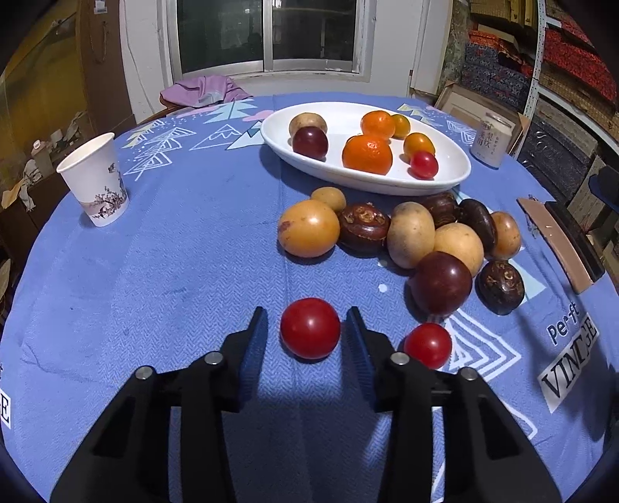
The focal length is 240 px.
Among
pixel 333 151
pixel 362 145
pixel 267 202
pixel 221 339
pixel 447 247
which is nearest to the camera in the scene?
pixel 221 339

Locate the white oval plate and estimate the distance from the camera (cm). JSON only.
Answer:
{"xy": [348, 120], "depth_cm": 32.5}

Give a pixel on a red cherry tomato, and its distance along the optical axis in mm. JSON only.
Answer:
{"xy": [310, 328], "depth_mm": 105}

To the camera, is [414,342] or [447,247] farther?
[447,247]

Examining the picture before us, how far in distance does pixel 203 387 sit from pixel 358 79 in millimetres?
1531

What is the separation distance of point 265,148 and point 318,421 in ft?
0.944

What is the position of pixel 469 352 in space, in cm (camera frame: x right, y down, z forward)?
(10.4, 6.1, 11.6)

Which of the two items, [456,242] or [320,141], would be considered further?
[320,141]

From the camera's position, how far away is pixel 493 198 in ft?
0.765

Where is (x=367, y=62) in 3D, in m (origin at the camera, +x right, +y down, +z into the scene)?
(0.367, -1.143, 1.037)

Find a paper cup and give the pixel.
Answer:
(97,182)

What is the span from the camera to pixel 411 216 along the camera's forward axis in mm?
140

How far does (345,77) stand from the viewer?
1.082m

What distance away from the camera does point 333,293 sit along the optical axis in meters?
0.145

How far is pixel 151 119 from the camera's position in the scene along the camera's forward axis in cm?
75.1

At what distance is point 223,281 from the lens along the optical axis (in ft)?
0.487

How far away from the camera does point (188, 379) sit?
0.207 feet

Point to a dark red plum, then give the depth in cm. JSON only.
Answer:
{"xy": [441, 283], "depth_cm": 11.5}

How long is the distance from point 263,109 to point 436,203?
381 millimetres

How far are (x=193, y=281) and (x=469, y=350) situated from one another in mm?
187

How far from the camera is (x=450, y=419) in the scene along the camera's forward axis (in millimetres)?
54
